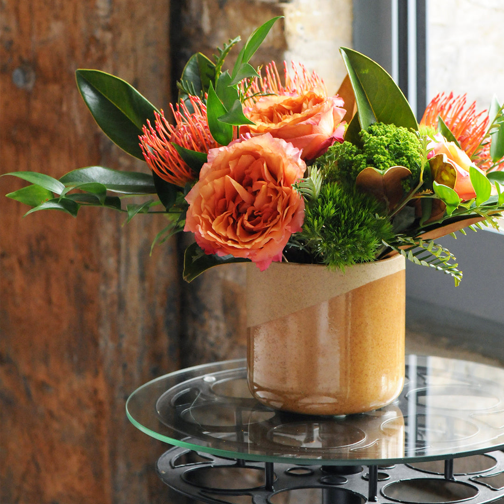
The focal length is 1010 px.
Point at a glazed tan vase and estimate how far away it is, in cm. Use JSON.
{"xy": [326, 336], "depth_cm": 82.9}
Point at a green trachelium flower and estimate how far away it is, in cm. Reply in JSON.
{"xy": [374, 153], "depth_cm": 78.7}
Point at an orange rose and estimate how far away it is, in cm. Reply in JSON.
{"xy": [247, 199], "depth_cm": 76.9}
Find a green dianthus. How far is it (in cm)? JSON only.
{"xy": [344, 227], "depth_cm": 77.4}
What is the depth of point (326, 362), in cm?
83.0
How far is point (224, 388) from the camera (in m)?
0.95
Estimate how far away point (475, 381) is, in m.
0.94
